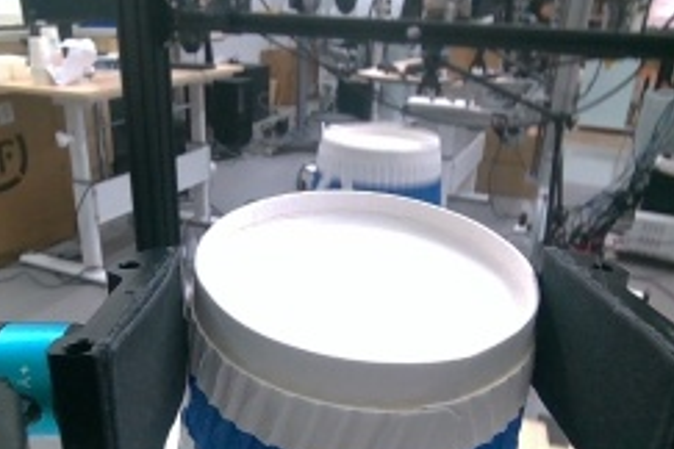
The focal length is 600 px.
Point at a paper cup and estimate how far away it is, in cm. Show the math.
Location: (364, 306)
Opposite edges: (189, 395), (520, 425)
Size in the image = √((520 - 189)² + (425 - 395)²) = 332 px
Actual size ≈ 5.1 cm
Distance = focal length · actual size / size in the image = 600 · 5.1 / 332 = 9.2 cm
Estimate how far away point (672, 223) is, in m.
2.518
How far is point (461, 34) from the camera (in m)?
1.002
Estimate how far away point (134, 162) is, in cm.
135.6
